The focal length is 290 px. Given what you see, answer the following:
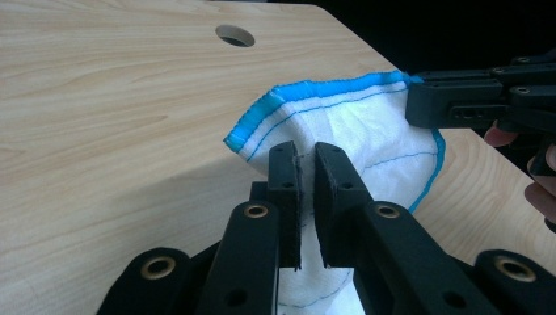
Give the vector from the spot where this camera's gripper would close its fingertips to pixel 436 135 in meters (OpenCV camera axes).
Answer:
(0.081, -0.020, 0.050)

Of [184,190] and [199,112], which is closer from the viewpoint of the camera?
[184,190]

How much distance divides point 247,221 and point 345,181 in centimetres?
2.9

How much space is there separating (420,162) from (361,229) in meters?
0.105

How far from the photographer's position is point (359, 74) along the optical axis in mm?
405

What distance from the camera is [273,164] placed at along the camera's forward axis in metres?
0.087

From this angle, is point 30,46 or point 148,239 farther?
point 30,46

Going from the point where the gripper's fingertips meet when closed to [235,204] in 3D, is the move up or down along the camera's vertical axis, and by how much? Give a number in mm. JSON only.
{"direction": "down", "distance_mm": 25}

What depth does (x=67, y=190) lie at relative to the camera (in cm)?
16.8

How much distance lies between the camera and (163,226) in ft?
0.570

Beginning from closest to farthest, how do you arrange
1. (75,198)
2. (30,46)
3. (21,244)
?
(21,244), (75,198), (30,46)

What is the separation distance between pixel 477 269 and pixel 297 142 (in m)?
0.061

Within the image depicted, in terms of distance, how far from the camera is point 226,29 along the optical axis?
366 mm

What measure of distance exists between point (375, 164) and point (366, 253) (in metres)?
0.069

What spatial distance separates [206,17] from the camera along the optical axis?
35.8 cm

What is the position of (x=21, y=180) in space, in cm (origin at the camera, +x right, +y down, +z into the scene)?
(-14.8, 1.3, 16.3)

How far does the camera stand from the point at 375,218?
0.067 meters

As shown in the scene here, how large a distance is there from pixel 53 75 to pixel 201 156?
132 mm

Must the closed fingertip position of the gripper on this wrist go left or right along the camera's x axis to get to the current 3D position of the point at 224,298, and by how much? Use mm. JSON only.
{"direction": "left", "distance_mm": 19}

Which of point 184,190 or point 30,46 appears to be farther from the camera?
point 30,46

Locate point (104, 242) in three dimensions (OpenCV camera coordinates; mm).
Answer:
(-97, 47, 157)

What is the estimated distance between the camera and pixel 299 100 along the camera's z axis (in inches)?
3.99

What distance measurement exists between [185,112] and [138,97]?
0.039m

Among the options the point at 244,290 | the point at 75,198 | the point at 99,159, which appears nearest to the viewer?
the point at 244,290

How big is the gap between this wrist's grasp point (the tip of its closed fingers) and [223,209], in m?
0.098

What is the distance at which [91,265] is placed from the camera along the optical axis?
0.148m

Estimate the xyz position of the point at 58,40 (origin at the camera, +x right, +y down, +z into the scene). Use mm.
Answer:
(-190, -102, 245)
